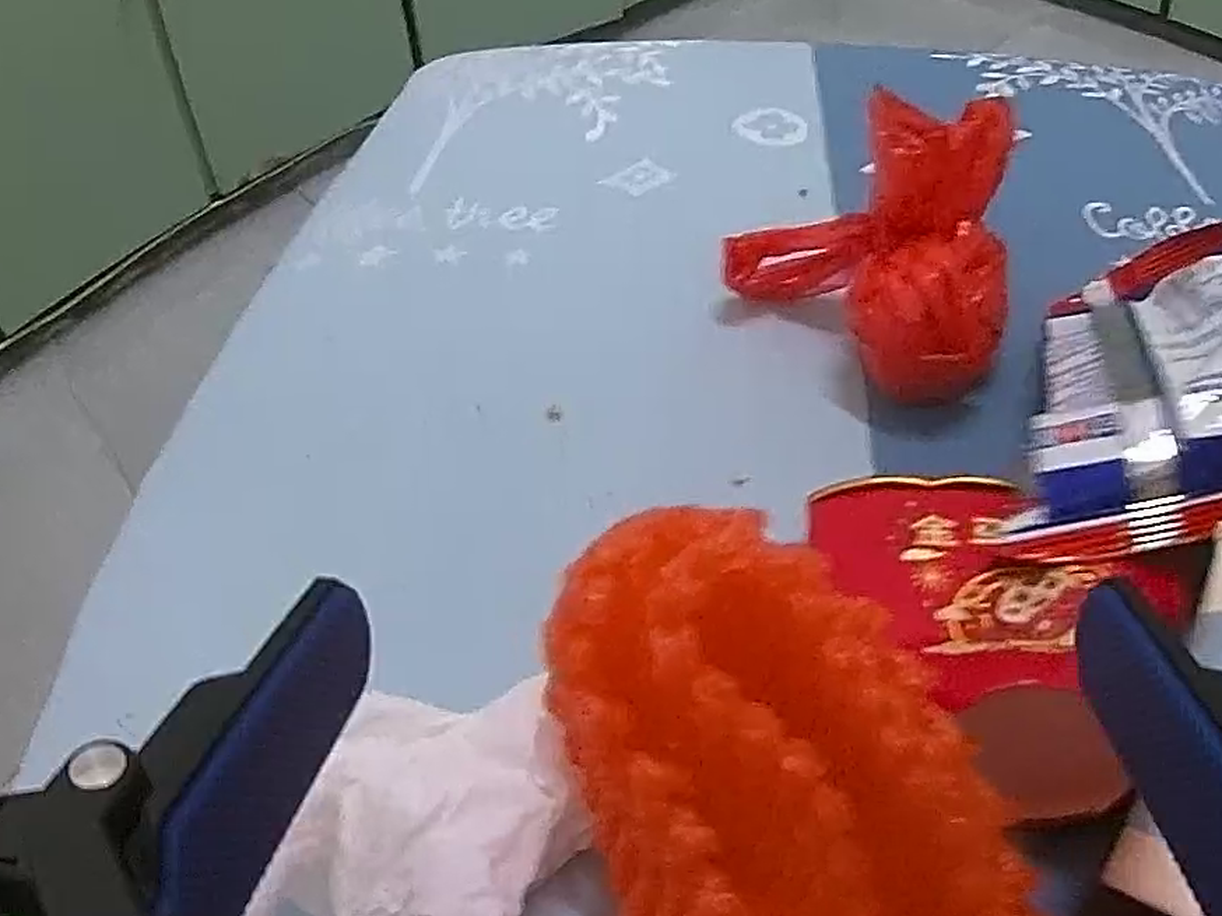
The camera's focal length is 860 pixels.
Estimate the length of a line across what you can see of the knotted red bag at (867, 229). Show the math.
True size ≈ 8.2 cm
Opposite edges: (862, 370), (873, 91)
Apparent size = √((873 − 862)² + (370 − 91)²) = 279 px
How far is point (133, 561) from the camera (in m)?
0.210
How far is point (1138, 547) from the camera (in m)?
0.165
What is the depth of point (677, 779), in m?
0.119
